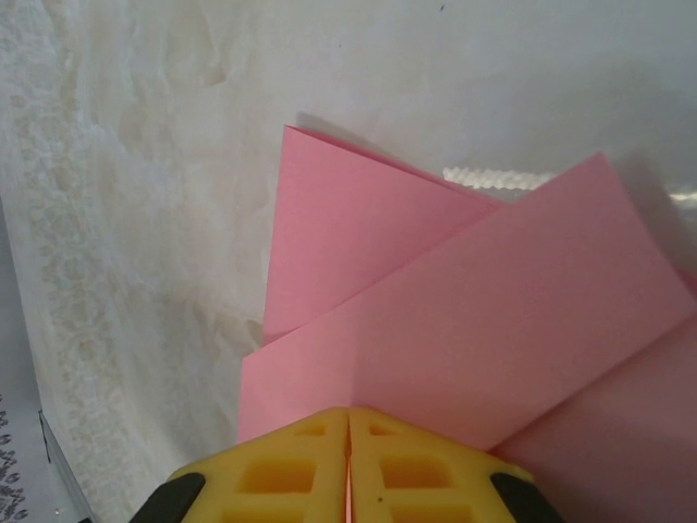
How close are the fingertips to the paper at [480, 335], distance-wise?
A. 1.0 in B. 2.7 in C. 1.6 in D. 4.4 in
C.
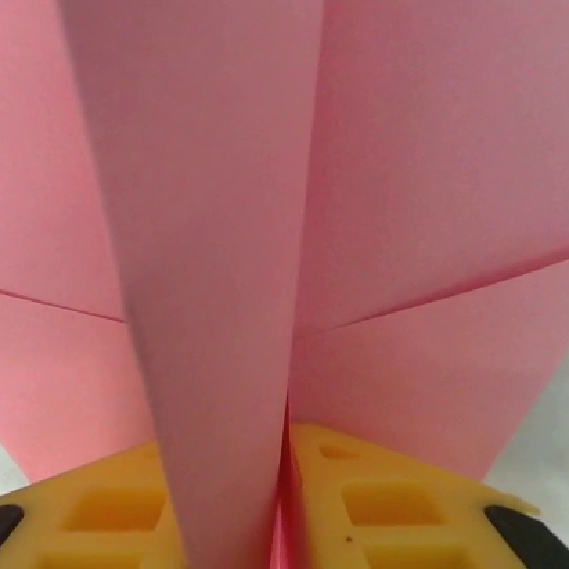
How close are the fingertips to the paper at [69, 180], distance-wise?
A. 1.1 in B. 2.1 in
B.
